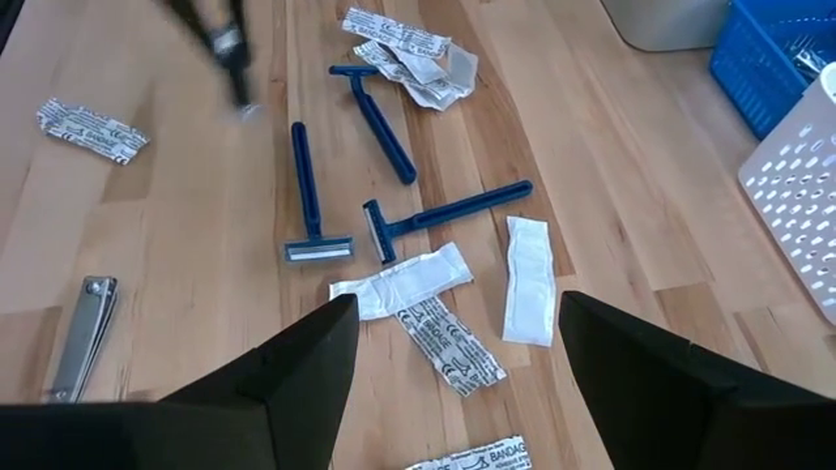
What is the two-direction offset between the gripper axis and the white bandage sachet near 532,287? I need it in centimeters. The gripper should go 5.2 centimeters right and 6.2 centimeters down.
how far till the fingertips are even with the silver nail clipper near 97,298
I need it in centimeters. Still 11.2 centimeters.
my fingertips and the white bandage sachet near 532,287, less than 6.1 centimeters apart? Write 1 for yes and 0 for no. 0
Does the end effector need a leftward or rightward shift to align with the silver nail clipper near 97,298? Easy: left.
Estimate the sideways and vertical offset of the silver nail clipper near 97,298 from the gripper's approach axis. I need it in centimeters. The sideways and vertical offset from the gripper's axis to the silver nail clipper near 97,298 is 19.6 centimeters left and 6.1 centimeters down.
